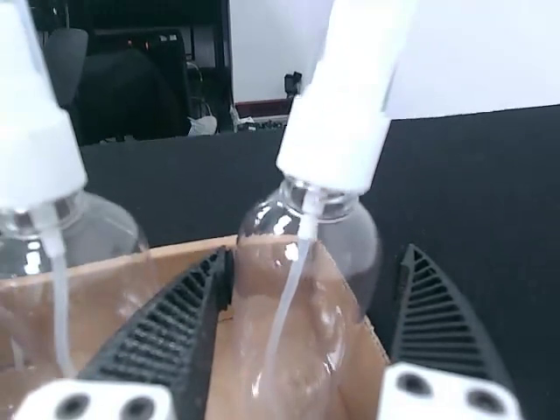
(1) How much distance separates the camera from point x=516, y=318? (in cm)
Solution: about 19.4 cm
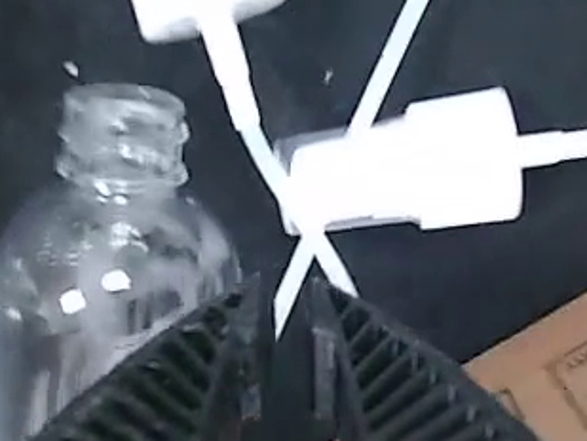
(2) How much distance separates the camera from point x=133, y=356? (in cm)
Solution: about 11.5 cm
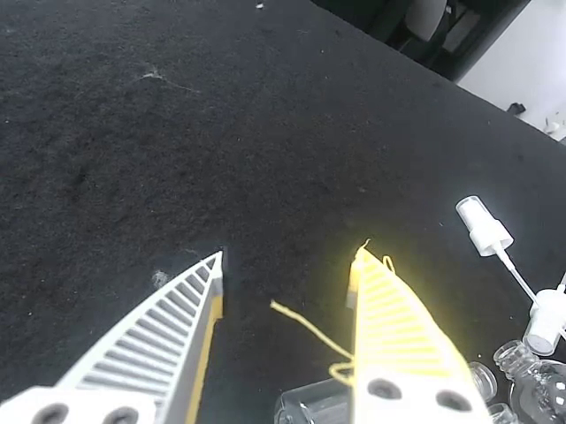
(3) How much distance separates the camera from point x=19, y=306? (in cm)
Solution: about 17.7 cm
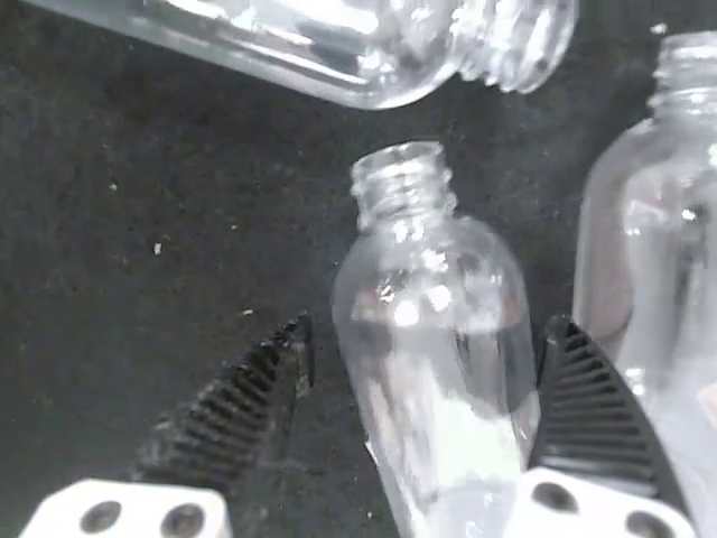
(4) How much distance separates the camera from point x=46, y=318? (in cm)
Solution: about 14.2 cm
